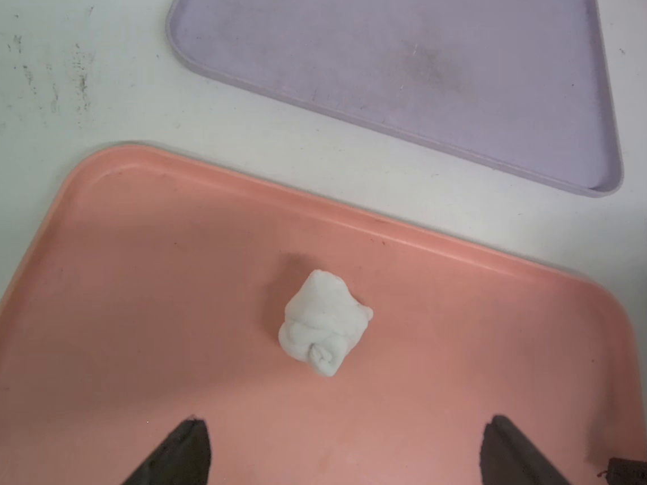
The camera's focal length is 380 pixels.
(1) I need to center on the pink tray at (163, 297). Shift left or right? Format: JSON
Solution: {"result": "left"}
(2) Determine if the end effector, advanced 8in along its pointing direction, would still be short of the pink tray at (163, 297). Format: JSON
Solution: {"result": false}
